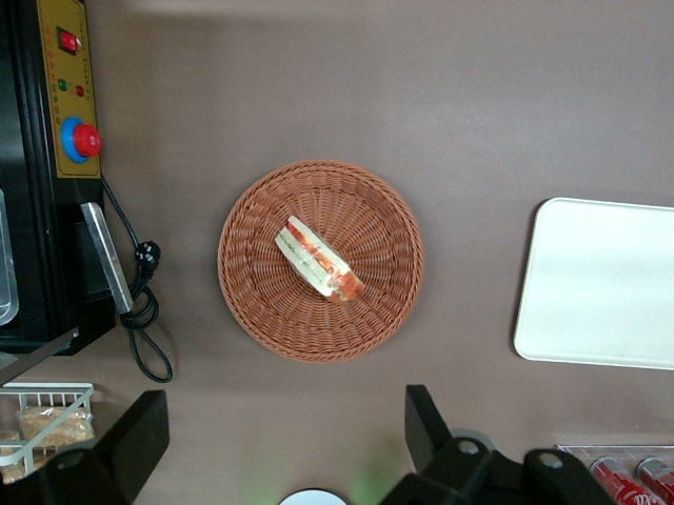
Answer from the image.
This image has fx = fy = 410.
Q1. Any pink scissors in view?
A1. no

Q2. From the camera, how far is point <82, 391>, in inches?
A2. 25.8 in

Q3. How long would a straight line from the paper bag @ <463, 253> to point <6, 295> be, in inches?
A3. no paper bag in view

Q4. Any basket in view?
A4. yes

